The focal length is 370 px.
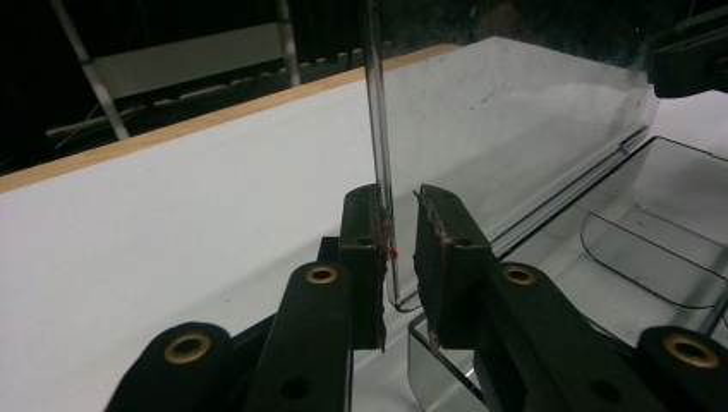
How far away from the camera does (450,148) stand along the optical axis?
10.3 centimetres

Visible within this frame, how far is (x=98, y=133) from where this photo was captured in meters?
1.582

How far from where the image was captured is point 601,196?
179 mm

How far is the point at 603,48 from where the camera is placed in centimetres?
14.6

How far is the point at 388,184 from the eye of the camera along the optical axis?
0.093 m

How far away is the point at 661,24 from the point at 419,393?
0.205 metres

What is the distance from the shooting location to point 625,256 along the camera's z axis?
0.569 feet

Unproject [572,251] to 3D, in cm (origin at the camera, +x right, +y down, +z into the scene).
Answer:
(10.5, 2.3, 18.7)

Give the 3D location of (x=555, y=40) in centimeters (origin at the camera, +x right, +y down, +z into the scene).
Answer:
(6.1, -5.3, 11.8)

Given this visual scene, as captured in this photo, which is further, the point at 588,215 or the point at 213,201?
the point at 213,201

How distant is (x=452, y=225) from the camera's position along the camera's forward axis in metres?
0.078

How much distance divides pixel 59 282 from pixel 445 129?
0.215 meters

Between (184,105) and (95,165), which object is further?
(184,105)

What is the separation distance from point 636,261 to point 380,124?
6.10 inches

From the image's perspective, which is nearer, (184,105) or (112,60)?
(112,60)

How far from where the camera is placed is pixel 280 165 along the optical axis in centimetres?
27.5

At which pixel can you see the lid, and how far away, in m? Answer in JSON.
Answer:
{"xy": [515, 129], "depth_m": 0.123}
